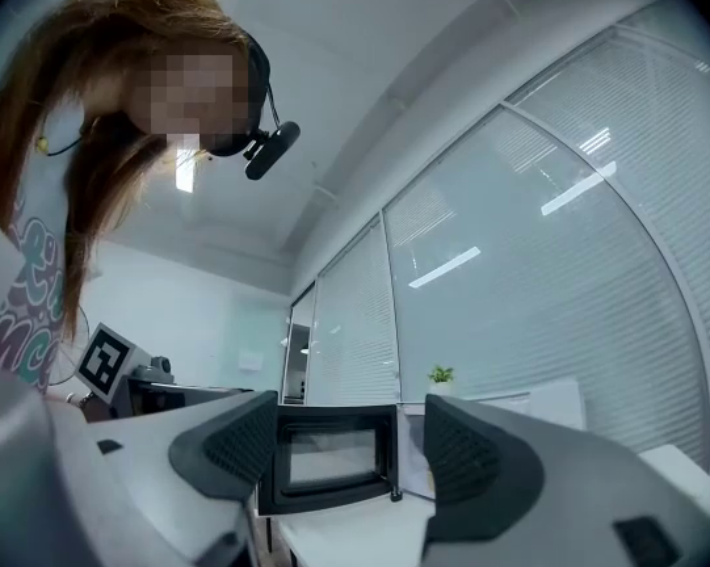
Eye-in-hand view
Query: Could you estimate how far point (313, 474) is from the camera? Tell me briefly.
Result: It's about 30.1 cm away.
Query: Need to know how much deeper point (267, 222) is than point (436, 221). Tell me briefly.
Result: 174.0 cm.
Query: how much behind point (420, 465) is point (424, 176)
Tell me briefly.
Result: by 75.6 cm
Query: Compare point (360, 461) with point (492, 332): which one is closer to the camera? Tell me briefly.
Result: Point (360, 461) sits closer.
